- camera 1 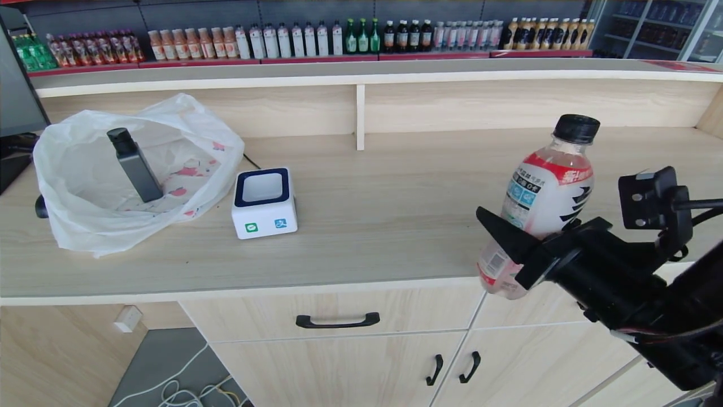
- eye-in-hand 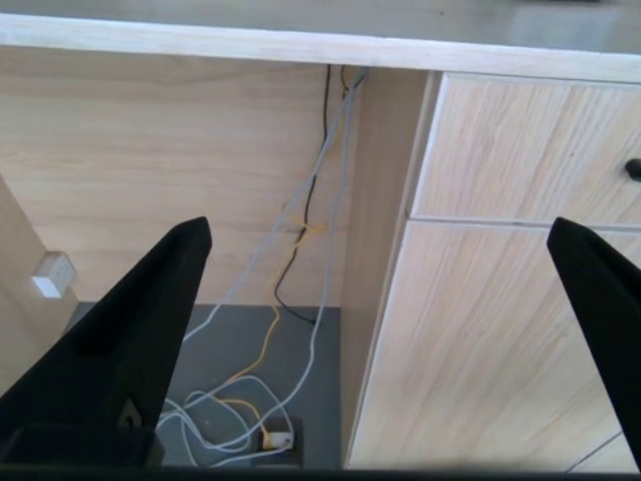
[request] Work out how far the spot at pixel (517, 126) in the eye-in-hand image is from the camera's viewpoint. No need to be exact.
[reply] 278 mm.
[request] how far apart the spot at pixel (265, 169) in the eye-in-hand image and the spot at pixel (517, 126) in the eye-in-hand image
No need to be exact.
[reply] 710 mm.
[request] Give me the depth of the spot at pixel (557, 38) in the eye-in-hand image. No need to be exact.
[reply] 253 mm.
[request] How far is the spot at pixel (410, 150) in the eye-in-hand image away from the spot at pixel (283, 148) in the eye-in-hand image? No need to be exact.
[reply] 628 mm.
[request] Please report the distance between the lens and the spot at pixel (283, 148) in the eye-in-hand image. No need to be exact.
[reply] 908 mm.
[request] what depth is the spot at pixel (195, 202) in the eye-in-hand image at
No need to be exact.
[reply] 1022 mm.
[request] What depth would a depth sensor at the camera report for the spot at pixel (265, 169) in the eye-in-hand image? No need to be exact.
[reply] 944 mm.
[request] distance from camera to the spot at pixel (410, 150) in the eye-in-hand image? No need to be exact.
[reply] 305 mm.
